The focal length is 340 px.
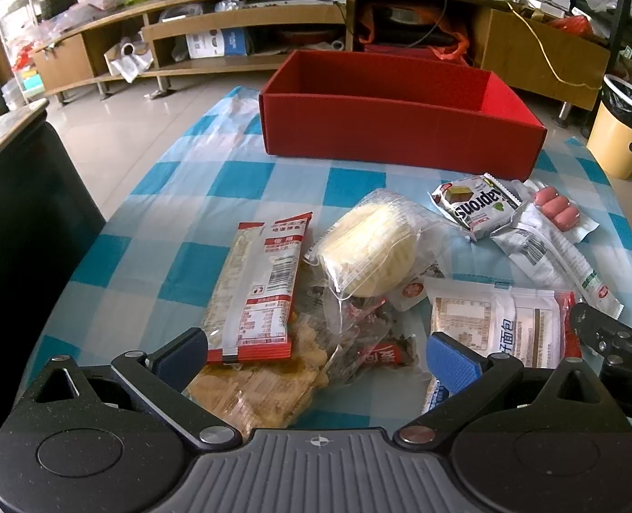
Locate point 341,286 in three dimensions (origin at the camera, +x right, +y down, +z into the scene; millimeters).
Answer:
(14, 16, 183)

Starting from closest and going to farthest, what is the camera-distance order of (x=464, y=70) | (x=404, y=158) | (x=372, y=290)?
(x=372, y=290)
(x=404, y=158)
(x=464, y=70)

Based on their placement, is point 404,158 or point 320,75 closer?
point 404,158

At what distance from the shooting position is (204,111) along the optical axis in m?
0.99

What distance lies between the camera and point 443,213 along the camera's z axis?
0.27 m

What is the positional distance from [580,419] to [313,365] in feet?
0.47

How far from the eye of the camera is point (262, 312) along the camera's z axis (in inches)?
7.37

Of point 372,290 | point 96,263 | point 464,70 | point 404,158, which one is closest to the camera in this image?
point 372,290

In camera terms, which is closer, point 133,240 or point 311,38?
point 133,240

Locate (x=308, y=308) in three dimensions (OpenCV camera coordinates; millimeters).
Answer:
(-4, 32, 203)

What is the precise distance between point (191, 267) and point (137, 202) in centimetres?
11.8

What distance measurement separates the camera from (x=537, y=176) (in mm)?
322

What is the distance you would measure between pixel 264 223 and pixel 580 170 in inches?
15.78

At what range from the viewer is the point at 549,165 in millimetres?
337

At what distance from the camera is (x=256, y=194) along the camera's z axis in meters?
0.31

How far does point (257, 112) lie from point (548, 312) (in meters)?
0.39

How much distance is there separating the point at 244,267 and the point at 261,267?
14 mm

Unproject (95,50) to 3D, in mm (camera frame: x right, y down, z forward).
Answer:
(-944, -875, 1019)

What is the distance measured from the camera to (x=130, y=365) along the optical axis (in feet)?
0.27

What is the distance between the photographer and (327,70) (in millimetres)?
422

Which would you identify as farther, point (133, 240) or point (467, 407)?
point (133, 240)

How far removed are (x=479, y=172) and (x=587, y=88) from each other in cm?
88.6

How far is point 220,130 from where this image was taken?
0.39 meters
